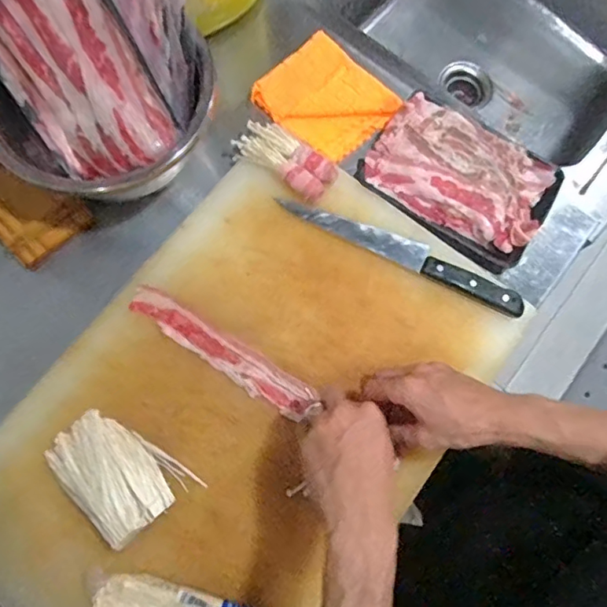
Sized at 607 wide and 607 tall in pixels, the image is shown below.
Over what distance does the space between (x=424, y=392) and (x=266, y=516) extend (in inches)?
8.30

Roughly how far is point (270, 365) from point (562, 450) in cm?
29.7

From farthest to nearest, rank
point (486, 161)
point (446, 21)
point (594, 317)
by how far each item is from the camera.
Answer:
1. point (594, 317)
2. point (446, 21)
3. point (486, 161)

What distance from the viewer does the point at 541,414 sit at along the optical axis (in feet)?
1.485

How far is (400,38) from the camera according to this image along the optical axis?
115.0 centimetres

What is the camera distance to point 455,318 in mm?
615

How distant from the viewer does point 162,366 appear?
1.929 feet

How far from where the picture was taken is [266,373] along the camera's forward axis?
0.589 meters

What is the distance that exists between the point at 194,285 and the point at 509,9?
0.971 m

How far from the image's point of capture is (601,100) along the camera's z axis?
3.585 ft

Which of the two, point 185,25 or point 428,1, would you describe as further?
point 428,1

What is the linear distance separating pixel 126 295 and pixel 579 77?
1.015 m

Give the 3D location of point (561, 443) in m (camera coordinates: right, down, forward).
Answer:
(0.211, 0.114, 0.438)

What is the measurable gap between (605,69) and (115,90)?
3.258ft

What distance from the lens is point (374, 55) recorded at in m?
0.791

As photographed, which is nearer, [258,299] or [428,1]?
[258,299]

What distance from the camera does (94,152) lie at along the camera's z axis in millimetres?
614

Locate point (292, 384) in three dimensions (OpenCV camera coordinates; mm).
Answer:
(-12, 88, 587)

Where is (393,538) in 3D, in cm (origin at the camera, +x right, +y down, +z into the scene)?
(6.7, 17.5, 39.9)

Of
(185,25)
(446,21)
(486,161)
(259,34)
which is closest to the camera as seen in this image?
(185,25)

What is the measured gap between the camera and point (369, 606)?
376mm

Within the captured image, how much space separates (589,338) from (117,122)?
129.3cm

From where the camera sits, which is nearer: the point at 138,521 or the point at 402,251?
the point at 138,521
